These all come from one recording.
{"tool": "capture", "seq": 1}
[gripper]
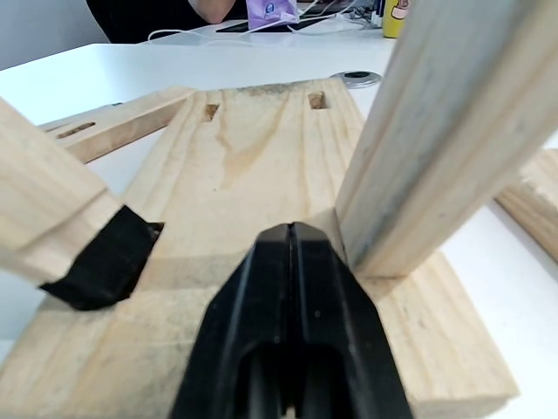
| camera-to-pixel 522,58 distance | 1.8 inches |
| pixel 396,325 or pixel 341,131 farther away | pixel 341,131 |
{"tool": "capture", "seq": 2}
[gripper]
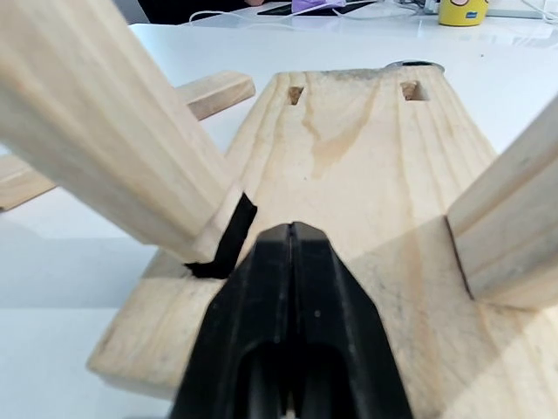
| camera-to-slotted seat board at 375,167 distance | 5.1 inches |
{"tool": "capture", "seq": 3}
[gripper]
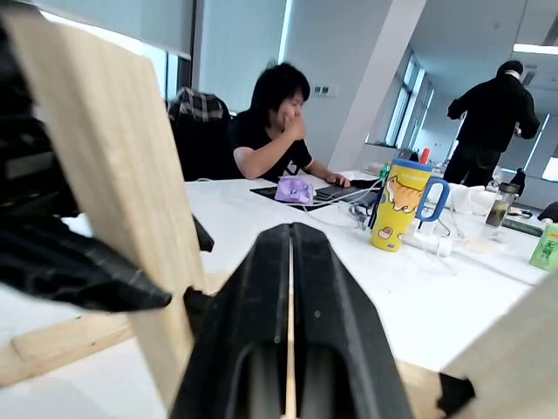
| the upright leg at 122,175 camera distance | 3.7 inches |
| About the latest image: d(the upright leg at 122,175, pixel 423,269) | 19.7 inches |
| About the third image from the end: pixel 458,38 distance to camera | 2.1 inches |
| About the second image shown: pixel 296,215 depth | 4.4 inches |
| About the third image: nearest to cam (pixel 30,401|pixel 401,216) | pixel 30,401 |
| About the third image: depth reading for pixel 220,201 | 25.0 inches |
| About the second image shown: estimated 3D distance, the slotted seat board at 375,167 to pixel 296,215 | 1.9 inches |
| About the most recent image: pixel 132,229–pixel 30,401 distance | 7.3 inches |
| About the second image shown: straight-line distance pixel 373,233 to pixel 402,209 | 0.7 inches |
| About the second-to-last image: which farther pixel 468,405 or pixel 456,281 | pixel 456,281 |
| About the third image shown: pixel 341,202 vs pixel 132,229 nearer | pixel 132,229 |
